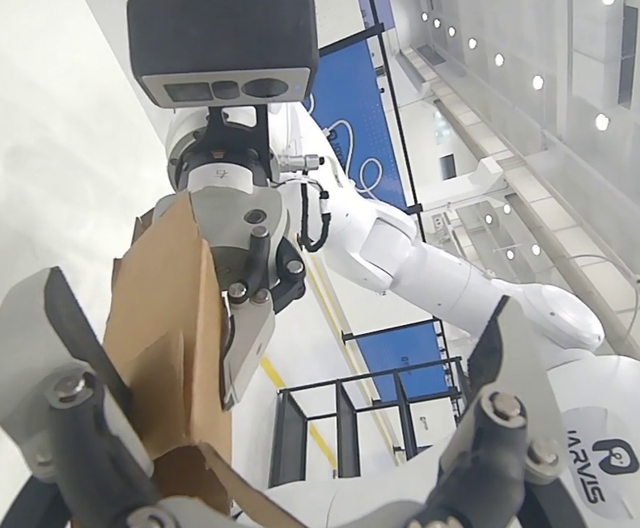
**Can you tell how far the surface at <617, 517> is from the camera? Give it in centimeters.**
29.5 centimeters

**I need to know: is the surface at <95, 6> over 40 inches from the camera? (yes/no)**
Yes

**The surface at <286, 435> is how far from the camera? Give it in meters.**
2.156 meters

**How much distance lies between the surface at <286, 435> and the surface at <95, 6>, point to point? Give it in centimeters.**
226.0 centimeters

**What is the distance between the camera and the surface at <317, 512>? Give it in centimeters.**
49.5 centimeters

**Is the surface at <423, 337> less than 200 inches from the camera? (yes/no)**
Yes

